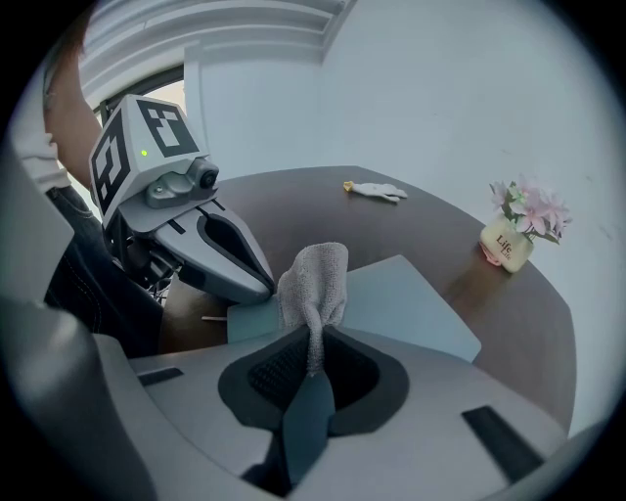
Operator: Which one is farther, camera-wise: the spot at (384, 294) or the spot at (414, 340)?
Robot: spot at (384, 294)
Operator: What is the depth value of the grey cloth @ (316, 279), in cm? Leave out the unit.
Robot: 12.4
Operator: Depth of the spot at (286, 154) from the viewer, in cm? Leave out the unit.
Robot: 105.0
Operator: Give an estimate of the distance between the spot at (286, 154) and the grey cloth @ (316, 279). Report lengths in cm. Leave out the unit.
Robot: 124.9
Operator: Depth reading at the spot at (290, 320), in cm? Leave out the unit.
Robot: 12.3
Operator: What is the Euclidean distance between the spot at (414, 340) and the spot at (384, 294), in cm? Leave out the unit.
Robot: 5.5
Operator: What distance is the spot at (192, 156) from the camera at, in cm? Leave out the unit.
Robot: 10.0
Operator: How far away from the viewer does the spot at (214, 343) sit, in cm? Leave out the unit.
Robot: 11.3
